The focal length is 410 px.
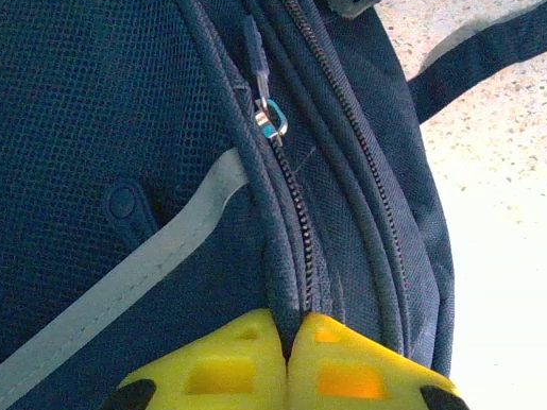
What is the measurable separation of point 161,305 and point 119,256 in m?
0.02

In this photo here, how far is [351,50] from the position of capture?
0.533ft

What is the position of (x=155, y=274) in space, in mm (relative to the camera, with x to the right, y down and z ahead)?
(-28, 16, 98)

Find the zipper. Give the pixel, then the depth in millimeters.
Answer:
(304, 241), 93 millimeters

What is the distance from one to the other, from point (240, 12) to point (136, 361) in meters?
0.10

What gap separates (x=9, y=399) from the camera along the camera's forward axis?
0.10 metres

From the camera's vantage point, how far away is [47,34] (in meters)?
0.12

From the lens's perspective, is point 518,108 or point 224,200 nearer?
point 224,200

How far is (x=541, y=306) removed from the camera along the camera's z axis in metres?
0.22

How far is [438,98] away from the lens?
221mm

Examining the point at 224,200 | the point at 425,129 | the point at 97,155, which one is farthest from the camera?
the point at 425,129

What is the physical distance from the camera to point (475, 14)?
222 mm

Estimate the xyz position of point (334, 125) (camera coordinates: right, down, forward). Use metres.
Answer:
(0.017, -0.022, 0.112)

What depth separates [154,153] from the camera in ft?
0.36

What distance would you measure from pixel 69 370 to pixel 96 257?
2.8cm

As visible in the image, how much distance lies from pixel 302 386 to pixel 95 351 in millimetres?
61

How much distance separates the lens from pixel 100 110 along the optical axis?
0.382 ft

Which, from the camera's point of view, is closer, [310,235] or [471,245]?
[310,235]
